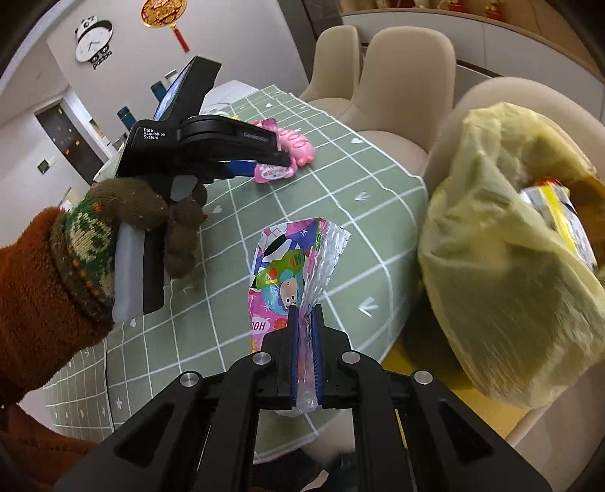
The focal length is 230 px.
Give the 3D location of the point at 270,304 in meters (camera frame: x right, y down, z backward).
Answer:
(-0.019, 0.030, -0.135)

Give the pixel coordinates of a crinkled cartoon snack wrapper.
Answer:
[291, 261]

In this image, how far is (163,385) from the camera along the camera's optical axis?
170 millimetres

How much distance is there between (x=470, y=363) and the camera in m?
0.12

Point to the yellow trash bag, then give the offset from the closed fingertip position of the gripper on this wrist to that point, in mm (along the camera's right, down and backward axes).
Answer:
[503,265], offset (103, -31, 41)

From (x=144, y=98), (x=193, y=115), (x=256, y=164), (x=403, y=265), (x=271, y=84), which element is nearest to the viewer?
(x=193, y=115)

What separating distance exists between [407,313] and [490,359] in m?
0.08

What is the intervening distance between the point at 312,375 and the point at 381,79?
93.8cm

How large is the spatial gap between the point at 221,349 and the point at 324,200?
170mm

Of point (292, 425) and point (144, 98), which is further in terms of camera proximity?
point (144, 98)

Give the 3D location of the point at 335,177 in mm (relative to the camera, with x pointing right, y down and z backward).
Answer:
(36, -84, -244)

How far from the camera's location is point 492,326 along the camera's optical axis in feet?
0.33

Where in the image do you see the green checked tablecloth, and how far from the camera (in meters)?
(378, 212), 0.200 meters

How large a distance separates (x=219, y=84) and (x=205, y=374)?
211.3 cm

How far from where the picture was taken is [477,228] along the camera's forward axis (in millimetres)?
106

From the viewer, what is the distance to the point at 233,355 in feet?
0.56

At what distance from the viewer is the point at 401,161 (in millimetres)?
726

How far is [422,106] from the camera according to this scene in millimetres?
581

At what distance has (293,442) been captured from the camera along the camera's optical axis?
0.434ft

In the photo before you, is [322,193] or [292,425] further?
[322,193]
